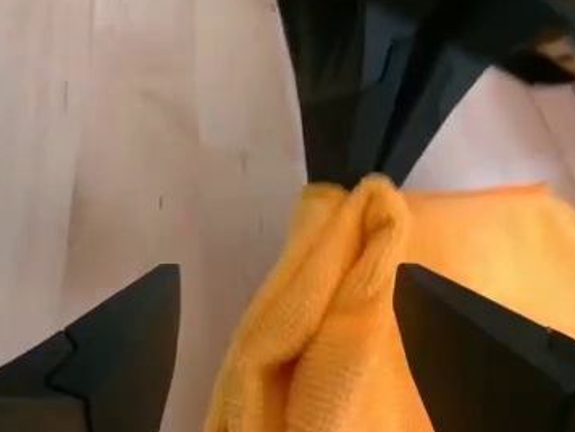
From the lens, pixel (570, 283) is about 23.2 cm away.
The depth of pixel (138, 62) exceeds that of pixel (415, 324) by 12.1 cm.
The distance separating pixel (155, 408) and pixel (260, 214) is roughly 12.6 cm.
